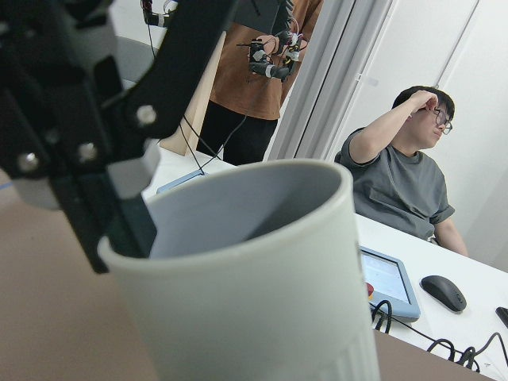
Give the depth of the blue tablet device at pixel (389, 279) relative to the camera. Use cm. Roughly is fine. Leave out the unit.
83
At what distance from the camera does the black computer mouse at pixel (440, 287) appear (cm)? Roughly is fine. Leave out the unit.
87
